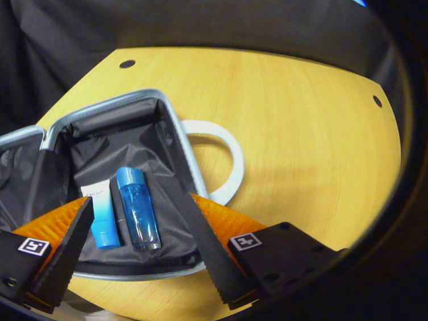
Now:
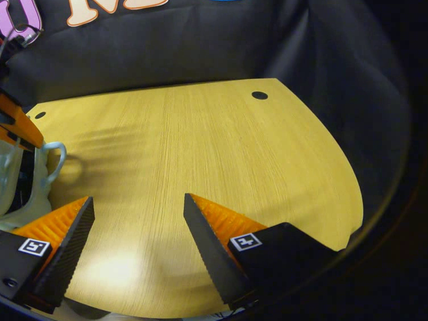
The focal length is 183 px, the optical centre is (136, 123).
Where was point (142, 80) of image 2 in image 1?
[274, 46]
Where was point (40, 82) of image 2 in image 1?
[129, 21]
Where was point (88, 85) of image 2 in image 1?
[204, 37]
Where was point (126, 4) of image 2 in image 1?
out of view
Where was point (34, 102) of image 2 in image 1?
[111, 47]
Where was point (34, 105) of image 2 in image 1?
[112, 50]
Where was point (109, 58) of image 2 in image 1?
[242, 9]
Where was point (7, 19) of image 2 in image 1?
out of view
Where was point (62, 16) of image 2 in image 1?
out of view
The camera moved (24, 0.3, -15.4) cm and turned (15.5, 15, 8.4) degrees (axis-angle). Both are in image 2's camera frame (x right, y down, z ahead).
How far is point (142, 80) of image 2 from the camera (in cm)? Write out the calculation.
Match in image 1: (274, 46)
Lens distortion: too large to triangulate
Estimated depth ~ 70.0 cm
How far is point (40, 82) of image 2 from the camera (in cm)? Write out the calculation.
Match in image 1: (129, 21)
Lens distortion: too large to triangulate
Estimated depth ~ 77.2 cm
